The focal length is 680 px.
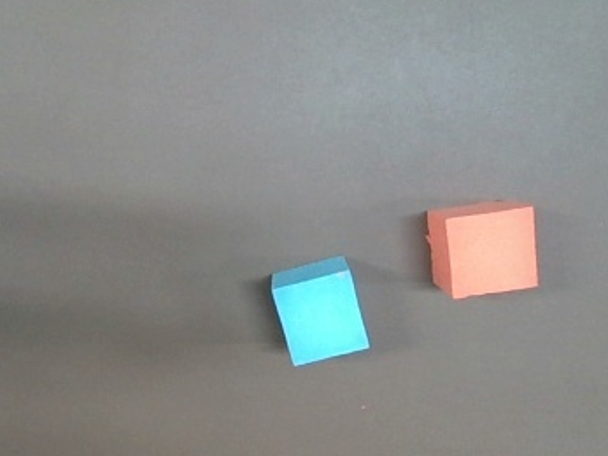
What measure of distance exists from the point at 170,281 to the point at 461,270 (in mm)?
225

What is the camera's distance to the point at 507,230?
0.480m

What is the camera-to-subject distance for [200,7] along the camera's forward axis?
0.513 meters

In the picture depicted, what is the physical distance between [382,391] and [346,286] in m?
0.125

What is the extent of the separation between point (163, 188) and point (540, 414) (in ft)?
1.178

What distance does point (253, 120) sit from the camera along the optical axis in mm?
525

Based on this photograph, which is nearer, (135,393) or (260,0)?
(260,0)

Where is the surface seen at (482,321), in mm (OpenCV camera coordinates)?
(143, 76, 552)

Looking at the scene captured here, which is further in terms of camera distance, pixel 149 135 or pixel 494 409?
pixel 494 409

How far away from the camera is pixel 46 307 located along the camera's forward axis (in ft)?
1.770

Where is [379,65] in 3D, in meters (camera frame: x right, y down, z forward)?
(0.055, -0.120, 0.523)

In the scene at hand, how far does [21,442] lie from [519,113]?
1.597ft

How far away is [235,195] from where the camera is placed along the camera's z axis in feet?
1.747

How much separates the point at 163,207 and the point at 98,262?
0.070 meters

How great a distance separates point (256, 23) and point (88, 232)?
20.6 cm

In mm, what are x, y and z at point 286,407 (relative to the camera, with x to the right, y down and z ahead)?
(-15, 150, 557)

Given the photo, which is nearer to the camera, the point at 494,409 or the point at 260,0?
the point at 260,0

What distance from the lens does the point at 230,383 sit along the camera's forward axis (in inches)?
21.77

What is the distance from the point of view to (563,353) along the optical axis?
55.7cm

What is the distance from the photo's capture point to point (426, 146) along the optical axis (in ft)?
1.746

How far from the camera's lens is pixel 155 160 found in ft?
1.729
